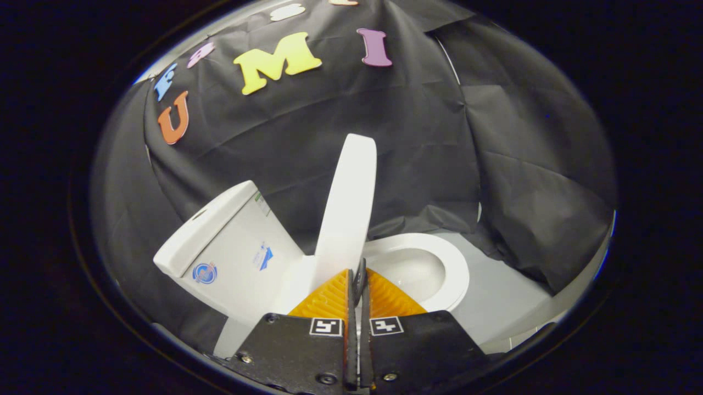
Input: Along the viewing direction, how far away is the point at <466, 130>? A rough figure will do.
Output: approx. 58 cm
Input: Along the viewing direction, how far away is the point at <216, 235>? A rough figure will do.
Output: approx. 23 cm
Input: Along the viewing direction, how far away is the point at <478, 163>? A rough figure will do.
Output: approx. 62 cm
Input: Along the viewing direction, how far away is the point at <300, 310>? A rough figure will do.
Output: approx. 8 cm
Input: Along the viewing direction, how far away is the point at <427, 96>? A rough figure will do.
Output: approx. 57 cm
